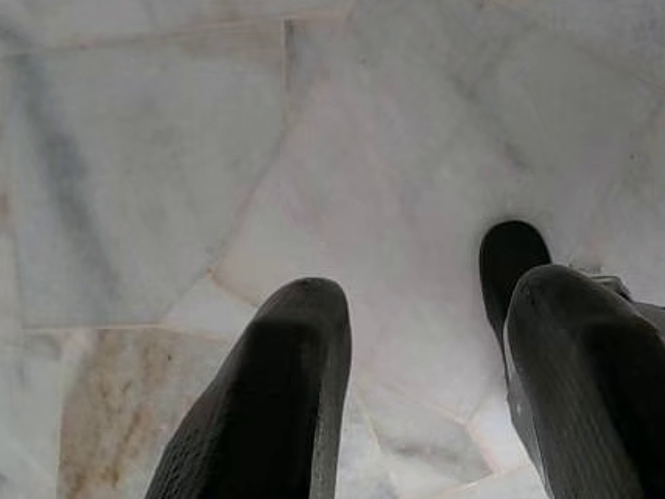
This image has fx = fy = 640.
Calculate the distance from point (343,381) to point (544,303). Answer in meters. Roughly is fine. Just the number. 0.03
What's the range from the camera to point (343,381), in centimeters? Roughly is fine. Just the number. 10
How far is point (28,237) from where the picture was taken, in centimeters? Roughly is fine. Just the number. 77
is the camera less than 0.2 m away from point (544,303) yes
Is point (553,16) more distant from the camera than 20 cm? yes
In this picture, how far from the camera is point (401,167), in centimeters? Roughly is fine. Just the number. 66
